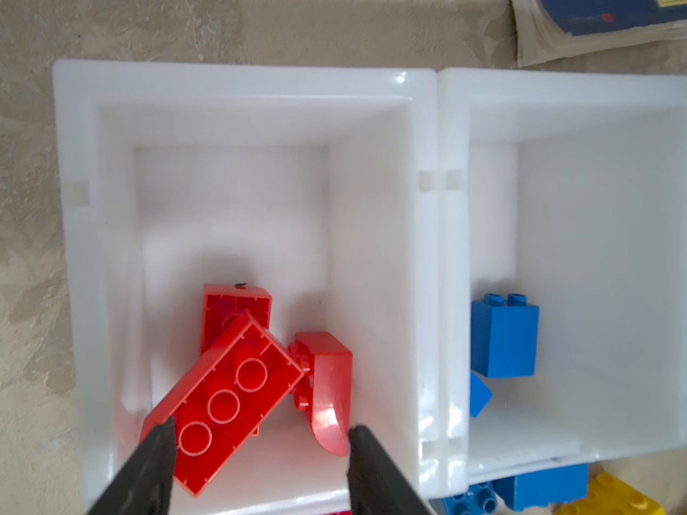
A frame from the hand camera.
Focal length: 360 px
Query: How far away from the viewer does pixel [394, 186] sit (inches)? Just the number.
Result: 5.6
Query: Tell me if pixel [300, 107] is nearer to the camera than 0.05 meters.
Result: no
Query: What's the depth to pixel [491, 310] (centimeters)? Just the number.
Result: 22.9
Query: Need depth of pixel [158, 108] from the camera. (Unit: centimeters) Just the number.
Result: 10.5
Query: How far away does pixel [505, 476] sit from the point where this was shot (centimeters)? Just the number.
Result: 22.0
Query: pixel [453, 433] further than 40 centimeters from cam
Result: no
